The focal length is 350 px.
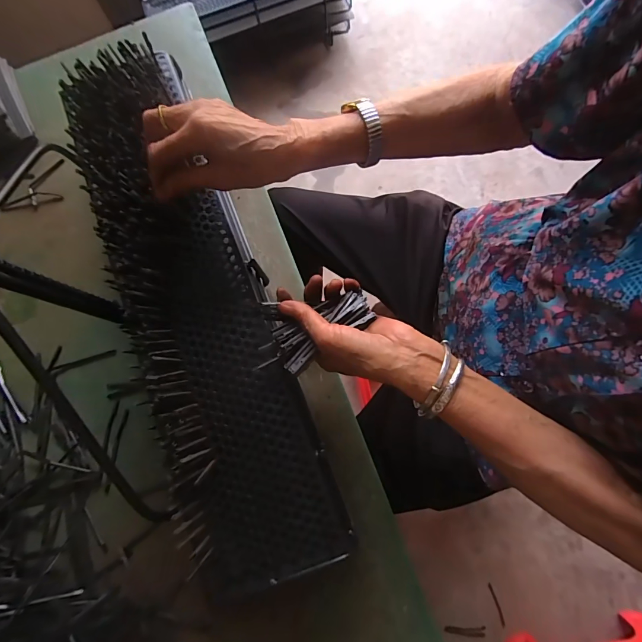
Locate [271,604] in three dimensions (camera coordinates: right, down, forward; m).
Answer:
(-0.053, 0.304, 0.369)

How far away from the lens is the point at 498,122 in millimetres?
347

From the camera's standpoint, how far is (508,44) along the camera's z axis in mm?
1232

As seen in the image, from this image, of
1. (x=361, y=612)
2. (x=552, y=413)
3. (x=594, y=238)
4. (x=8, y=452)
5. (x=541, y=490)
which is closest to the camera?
(x=594, y=238)

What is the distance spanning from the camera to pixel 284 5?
1.046m

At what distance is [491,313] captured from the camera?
351mm

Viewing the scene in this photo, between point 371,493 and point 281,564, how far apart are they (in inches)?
5.01

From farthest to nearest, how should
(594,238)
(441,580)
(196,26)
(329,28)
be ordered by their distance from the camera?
(329,28) → (441,580) → (196,26) → (594,238)

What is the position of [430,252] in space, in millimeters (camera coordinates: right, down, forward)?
(154, -97, 490)

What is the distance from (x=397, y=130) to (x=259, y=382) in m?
0.282

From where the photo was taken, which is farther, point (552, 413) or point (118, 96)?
point (118, 96)

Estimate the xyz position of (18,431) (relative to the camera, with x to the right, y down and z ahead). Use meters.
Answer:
(-0.374, 0.137, 0.431)

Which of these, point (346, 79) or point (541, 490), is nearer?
point (541, 490)

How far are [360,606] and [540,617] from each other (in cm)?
85.6

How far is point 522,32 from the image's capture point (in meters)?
1.234

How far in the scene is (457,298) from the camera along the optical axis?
0.408 m

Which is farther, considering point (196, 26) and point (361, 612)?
point (196, 26)

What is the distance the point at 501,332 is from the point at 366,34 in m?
1.429

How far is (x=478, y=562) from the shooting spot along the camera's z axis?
895mm

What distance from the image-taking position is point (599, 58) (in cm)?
23.1

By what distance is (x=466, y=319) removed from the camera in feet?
1.251

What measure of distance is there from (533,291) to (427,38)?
133.5cm

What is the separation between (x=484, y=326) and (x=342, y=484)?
0.770 ft
